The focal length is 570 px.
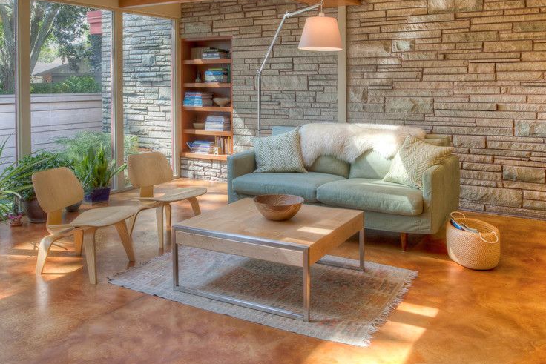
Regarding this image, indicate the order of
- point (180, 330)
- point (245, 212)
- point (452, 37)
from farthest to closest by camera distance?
point (452, 37) → point (245, 212) → point (180, 330)

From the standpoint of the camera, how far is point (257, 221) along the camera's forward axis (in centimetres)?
356

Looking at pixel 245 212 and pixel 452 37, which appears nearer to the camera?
pixel 245 212

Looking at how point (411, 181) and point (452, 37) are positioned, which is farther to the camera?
point (452, 37)

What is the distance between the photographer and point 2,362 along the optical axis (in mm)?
2551

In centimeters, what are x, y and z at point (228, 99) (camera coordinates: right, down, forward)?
(-56, -102, 706)

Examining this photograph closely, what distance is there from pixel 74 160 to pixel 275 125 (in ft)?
7.37

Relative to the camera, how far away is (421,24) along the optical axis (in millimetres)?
5579

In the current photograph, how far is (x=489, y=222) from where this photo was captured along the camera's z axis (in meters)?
5.14

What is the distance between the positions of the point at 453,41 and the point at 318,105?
1536mm

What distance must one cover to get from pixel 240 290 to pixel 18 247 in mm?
1951

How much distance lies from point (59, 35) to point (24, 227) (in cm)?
196

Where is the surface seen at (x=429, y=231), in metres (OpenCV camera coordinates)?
(1.13, 0.36, 4.22)

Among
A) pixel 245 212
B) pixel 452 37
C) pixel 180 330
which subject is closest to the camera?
pixel 180 330

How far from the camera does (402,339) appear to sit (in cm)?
285

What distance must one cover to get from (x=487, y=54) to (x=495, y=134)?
74 cm

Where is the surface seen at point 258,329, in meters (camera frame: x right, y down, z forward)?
(-0.08, 0.76, 2.96)

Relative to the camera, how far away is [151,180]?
4662mm

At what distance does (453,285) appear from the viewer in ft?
11.9

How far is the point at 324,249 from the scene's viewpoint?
324 cm

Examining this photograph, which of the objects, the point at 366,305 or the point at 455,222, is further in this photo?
the point at 455,222

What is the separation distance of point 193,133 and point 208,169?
517 mm

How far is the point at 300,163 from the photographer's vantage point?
5.18m
